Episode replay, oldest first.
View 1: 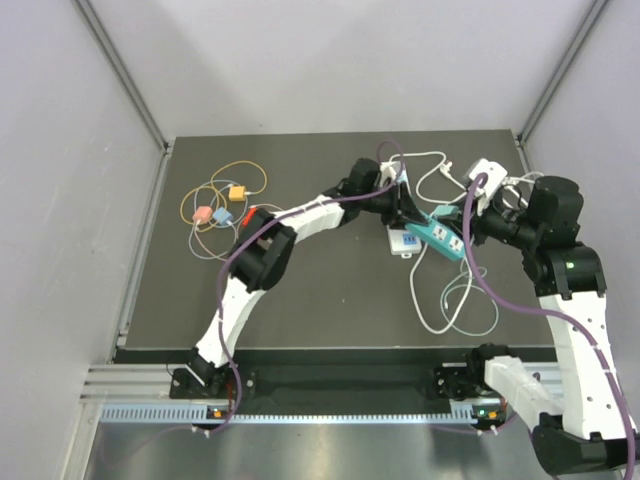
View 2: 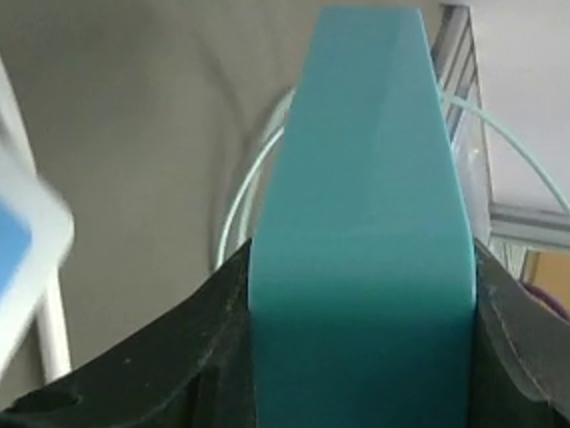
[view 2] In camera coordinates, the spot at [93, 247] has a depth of 25 centimetres.
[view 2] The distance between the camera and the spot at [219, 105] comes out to 30 centimetres.
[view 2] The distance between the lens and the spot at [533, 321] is 10 centimetres.
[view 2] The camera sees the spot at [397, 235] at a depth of 11 centimetres.
